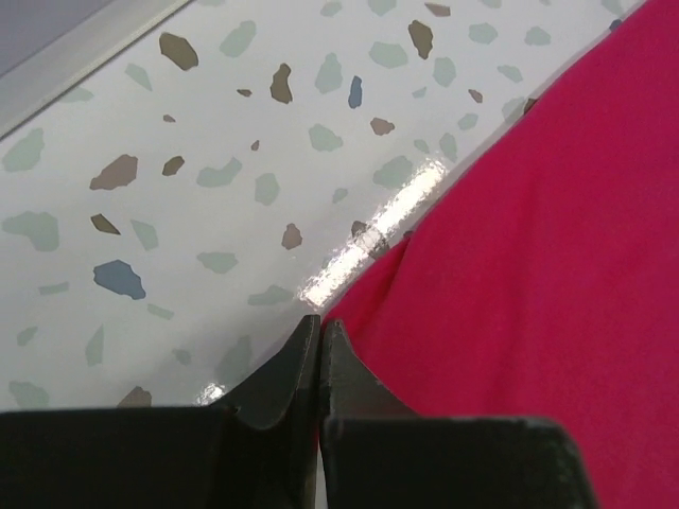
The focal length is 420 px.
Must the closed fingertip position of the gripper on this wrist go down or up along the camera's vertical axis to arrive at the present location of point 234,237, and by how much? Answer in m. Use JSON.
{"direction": "up", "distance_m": 0.033}

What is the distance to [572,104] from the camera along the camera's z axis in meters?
0.205

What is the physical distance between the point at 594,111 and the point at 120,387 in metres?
0.249

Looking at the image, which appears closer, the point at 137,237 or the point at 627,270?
the point at 137,237

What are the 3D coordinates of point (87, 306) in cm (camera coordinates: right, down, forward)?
(-10.0, 1.9, 15.9)

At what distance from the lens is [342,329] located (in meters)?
0.129

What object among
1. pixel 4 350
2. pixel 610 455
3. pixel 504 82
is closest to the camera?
pixel 4 350

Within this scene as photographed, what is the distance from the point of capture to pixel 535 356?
0.598 ft

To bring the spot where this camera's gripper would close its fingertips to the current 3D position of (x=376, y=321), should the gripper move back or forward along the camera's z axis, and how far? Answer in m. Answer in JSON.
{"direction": "forward", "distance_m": 0.027}

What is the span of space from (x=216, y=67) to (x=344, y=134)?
0.209 feet

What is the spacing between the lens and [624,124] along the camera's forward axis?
205mm

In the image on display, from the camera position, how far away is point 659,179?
0.204m

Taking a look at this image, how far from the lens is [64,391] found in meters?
0.153

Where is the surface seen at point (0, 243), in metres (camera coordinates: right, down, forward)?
(-0.133, -0.006, 0.158)

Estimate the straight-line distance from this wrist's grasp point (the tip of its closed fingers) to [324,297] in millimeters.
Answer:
27

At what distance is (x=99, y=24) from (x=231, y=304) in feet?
0.450

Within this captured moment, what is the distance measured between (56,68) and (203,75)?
60mm

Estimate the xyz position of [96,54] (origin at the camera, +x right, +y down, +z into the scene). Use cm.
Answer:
(-10.8, -8.8, 17.7)

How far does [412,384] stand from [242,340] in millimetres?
72

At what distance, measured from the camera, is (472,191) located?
0.189 metres

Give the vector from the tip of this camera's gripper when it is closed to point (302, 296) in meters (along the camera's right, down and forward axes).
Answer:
(-0.010, -0.008, 0.024)

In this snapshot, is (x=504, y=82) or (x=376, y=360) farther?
(x=504, y=82)

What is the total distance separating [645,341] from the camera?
0.192m

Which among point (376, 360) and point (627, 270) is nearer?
point (376, 360)

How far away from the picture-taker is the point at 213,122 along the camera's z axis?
7.02 inches

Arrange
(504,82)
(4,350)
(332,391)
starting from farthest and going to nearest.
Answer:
(504,82)
(4,350)
(332,391)

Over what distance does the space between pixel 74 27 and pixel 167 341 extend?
14.4 cm
